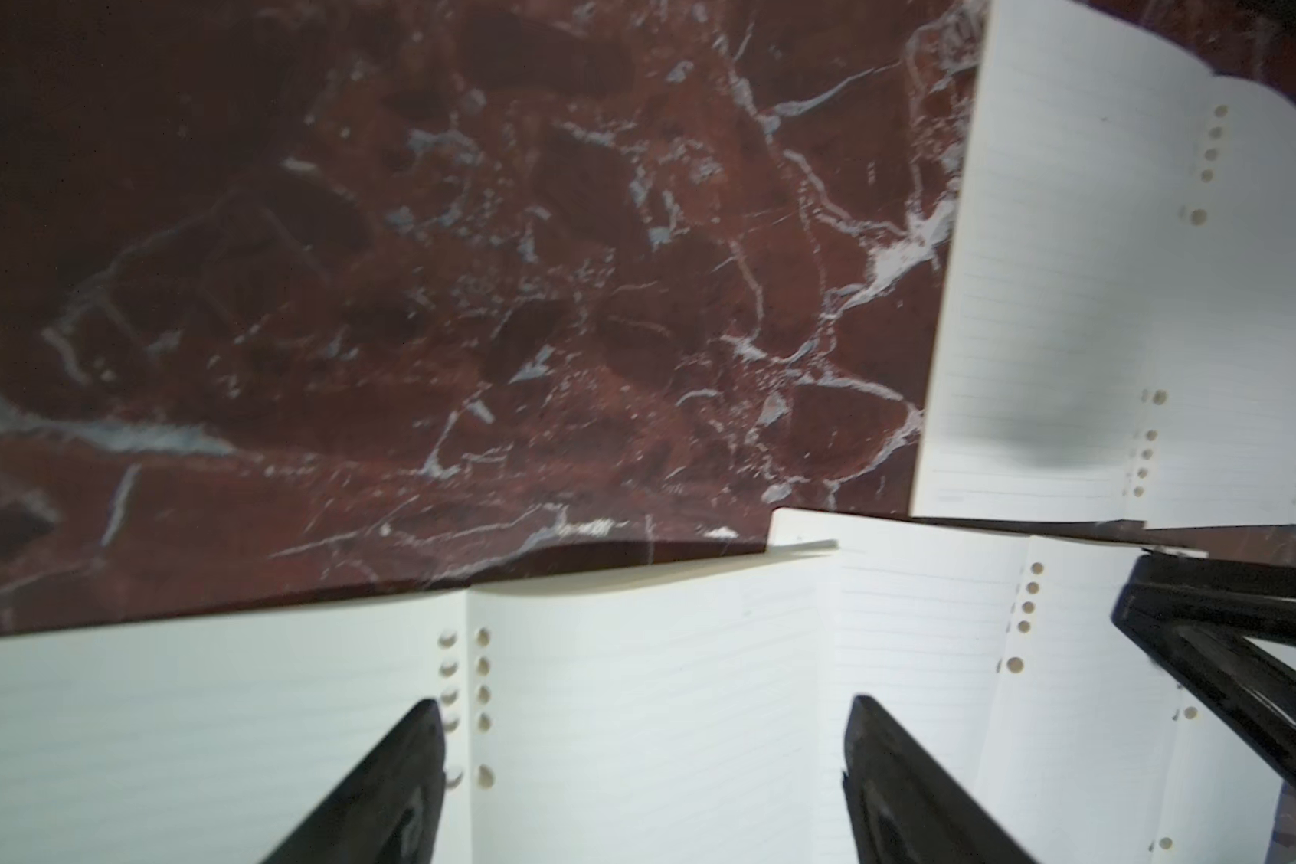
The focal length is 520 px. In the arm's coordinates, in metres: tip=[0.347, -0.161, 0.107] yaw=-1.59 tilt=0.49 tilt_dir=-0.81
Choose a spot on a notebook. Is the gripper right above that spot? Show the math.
Notebook: pixel (1158, 360)
Going straight down, the gripper lands at: (551, 546)
Offset right in the picture: about 0.316 m
Offset up in the picture: about 0.057 m
Picture right, in the arm's axes = (cos(yaw), sin(yaw)) = (cos(-1.59), sin(-1.59)) = (-0.019, -1.000)
Picture up, in the arm's axes = (-sin(yaw), cos(yaw)) = (1.000, -0.019)
Move = offset right * picture right + offset up * picture up = 0.316 * (-0.019, -1.000) + 0.057 * (1.000, -0.019) = (0.051, -0.317) m
Target = tip + move = (0.347, -0.161) + (0.051, -0.317) = (0.398, -0.478) m
Length of the move = sqrt(0.051^2 + (-0.317)^2) = 0.321 m
Lined up (within 0.02 m)? 0.321 >= 0.02, so no
